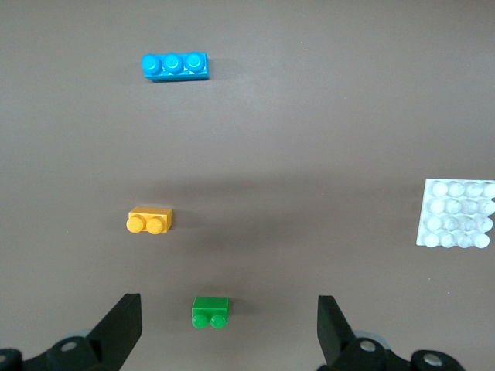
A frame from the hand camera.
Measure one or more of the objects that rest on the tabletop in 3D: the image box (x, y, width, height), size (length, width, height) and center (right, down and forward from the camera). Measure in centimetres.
- blue toy brick: [141, 52, 68, 30], [9.5, 3.5, 5.0], [-10.6, -17.8, 45.9] cm
- yellow toy brick: [126, 206, 46, 28], [6.7, 3.1, 5.6], [-16.3, 5.6, 50.0] cm
- green toy brick: [192, 297, 37, 31], [6.1, 3.2, 5.1], [-6.7, 22.7, 53.9] cm

